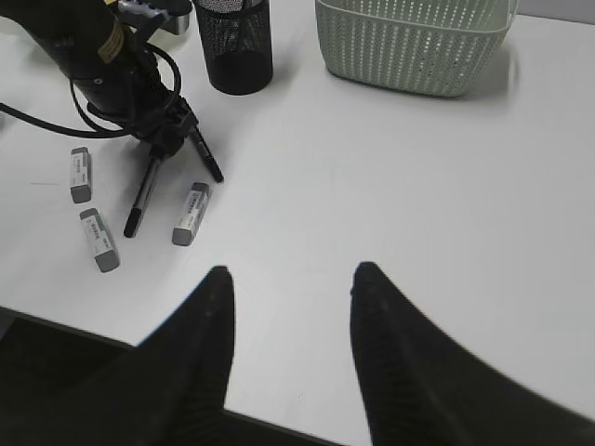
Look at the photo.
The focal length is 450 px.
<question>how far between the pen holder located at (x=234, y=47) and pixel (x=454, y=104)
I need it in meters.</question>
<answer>0.239</answer>
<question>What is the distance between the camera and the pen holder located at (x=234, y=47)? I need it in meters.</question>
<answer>0.468</answer>
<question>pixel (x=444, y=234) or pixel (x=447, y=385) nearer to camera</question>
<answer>pixel (x=447, y=385)</answer>
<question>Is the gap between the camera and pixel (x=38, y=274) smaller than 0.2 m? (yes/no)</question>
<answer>no</answer>
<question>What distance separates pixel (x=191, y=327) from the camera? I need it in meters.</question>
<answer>0.086</answer>
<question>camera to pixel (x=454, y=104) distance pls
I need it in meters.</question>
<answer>0.492</answer>
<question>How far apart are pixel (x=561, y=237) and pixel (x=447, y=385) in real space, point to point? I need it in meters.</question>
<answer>0.374</answer>
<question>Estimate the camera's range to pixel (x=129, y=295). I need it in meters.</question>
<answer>0.360</answer>
